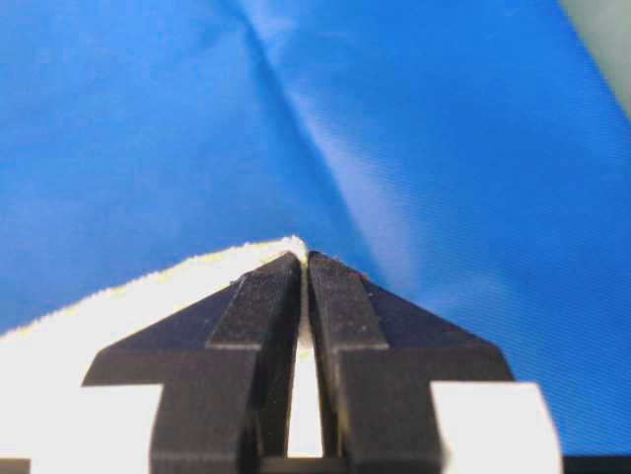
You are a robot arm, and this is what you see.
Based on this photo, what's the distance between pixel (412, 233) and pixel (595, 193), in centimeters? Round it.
Around 8 centimeters, point to point.
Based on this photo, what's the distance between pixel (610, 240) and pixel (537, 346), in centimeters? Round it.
Around 6 centimeters, point to point.
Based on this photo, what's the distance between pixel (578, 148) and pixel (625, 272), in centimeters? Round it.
Around 6 centimeters, point to point.
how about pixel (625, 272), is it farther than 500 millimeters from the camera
No.
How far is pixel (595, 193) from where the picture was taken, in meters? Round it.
Approximately 0.27 meters.
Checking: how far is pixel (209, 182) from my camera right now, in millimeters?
Pixel (209, 182) sits about 277 millimeters away.
